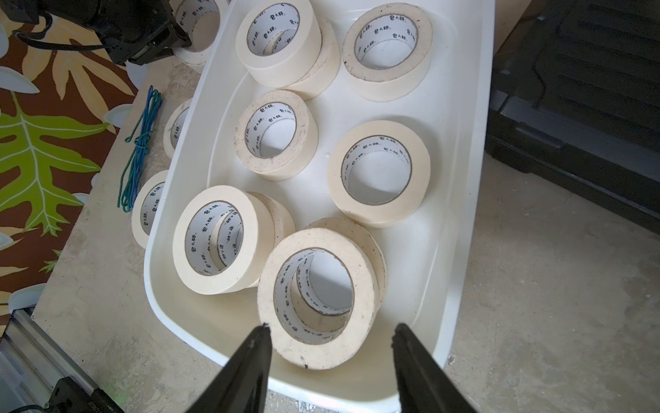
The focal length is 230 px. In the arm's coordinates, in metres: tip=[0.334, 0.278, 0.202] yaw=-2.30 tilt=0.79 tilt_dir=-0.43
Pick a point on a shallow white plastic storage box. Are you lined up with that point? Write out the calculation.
Shallow white plastic storage box: pixel (425, 245)
Spot straight below the gripper: (367, 308)
Gap right in the picture ≈ 0.058 m
Gap up in the picture ≈ 0.057 m
Picture right, in the arm's axes = (cos(yaw), sin(yaw)) = (cos(-2.30), sin(-2.30)) = (-0.666, -0.746)
Picture up, in the arm's axes = (-sin(yaw), cos(yaw)) = (0.746, -0.666)
Move = gap right · picture right + gap up · picture up = 0.058 · (-0.666, -0.746) + 0.057 · (0.746, -0.666) = (0.004, -0.081) m
Target = tip + move = (0.334, 0.278) + (0.004, -0.081) = (0.338, 0.197) m
Distance to move = √(0.004² + (-0.081)²) = 0.081 m
Lined up (within 0.02 m)? 0.081 ≥ 0.02, so no
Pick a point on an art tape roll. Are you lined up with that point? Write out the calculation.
Art tape roll: pixel (383, 79)
Spot straight below the gripper: (367, 308)
Gap right in the picture ≈ 0.026 m
Gap up in the picture ≈ 0.244 m
Picture right, in the arm's axes = (cos(yaw), sin(yaw)) = (cos(-2.30), sin(-2.30)) = (-0.666, -0.746)
Picture up, in the arm's axes = (-sin(yaw), cos(yaw)) = (0.746, -0.666)
Move = gap right · picture right + gap up · picture up = 0.026 · (-0.666, -0.746) + 0.244 · (0.746, -0.666) = (0.165, -0.182) m
Target = tip + move = (0.334, 0.278) + (0.165, -0.182) = (0.499, 0.096) m
Distance to move = √(0.165² + (-0.182)²) = 0.246 m
Lined up (within 0.02 m)? 0.246 ≥ 0.02, so no
